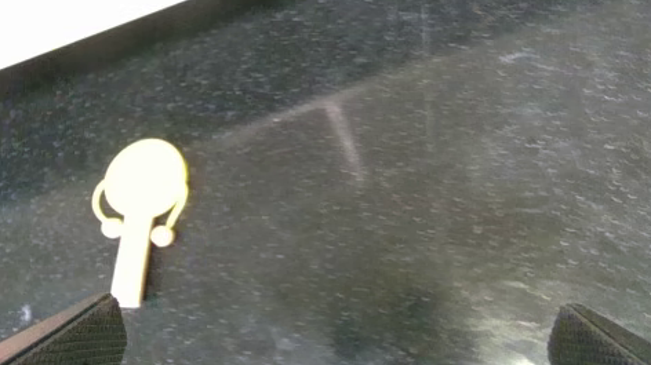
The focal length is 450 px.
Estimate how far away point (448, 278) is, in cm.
24.6
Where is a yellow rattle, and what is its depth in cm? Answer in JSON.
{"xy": [141, 208], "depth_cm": 27.3}
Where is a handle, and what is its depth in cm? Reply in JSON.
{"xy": [131, 277], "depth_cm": 25.8}
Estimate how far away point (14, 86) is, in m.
0.332
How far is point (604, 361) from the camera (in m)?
0.079
